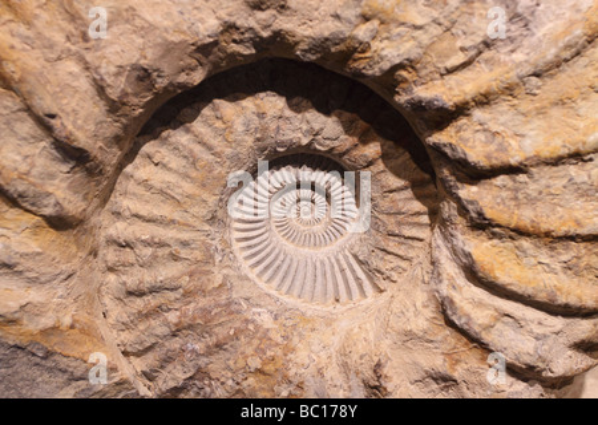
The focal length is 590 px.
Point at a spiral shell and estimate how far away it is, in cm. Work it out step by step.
Position in the image: (300, 233)
Opposite edges: (263, 173), (344, 302)
Apparent size = √((344 - 263)² + (302 - 173)²) = 152 px
Physical size ≈ 8.5 cm
Distance from the camera = focal length × physical size / apparent size = 590 × 8.5 / 152 = 33.0 cm
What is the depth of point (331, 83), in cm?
28.9
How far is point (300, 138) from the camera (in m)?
0.297
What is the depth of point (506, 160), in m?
0.257
